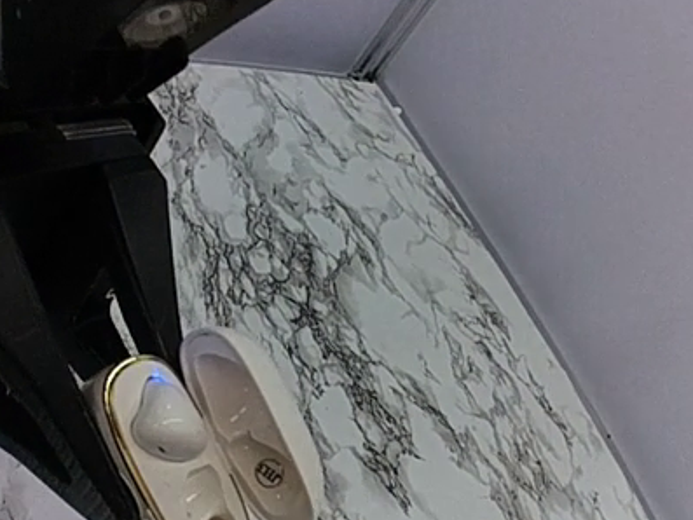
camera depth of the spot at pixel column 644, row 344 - 64 cm
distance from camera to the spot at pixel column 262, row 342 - 49 cm
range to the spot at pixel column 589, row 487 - 59 cm
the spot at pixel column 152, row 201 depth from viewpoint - 15 cm
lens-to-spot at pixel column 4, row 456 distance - 33 cm
